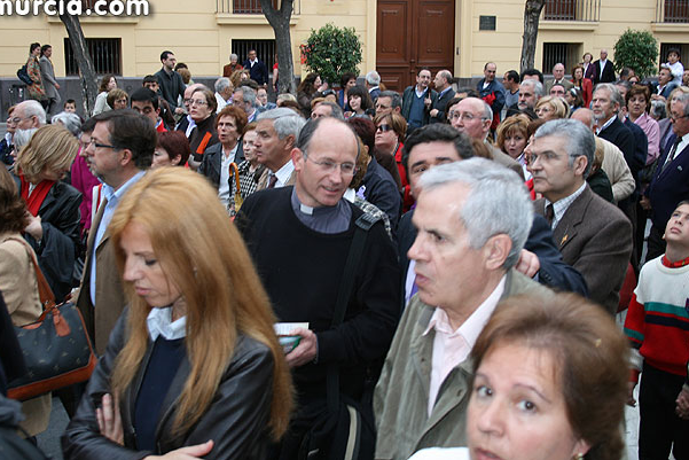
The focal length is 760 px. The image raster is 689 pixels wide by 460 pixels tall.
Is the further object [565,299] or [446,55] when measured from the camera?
[446,55]

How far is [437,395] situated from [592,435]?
2.27 feet

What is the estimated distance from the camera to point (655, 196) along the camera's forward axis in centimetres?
737

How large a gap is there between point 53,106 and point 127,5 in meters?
4.20

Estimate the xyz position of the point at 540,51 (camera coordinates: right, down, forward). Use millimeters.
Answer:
(6387, -5827, 24626)

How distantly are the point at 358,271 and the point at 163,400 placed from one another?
3.75 feet

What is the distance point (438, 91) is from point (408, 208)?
762 centimetres

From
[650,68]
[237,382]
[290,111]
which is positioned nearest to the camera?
[237,382]

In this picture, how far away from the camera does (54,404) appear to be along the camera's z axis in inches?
221

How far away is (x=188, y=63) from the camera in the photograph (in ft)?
71.5

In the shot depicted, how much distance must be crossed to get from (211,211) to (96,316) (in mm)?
1673

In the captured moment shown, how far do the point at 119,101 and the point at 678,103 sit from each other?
6478 mm

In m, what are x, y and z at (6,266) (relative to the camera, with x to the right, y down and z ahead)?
(-1.58, 0.17, 3.54)

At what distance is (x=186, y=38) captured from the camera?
21.7 m

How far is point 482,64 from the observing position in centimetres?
2419

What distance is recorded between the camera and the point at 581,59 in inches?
994

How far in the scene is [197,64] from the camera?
71.7 ft

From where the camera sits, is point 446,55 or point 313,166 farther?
point 446,55

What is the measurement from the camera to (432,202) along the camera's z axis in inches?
97.3

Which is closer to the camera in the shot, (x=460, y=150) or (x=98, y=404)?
(x=98, y=404)

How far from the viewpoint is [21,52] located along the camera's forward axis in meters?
20.4

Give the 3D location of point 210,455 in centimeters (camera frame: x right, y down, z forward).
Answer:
(-39, 66, 221)

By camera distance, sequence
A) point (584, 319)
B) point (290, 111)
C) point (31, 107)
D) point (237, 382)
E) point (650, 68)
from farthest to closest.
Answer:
point (650, 68), point (31, 107), point (290, 111), point (237, 382), point (584, 319)
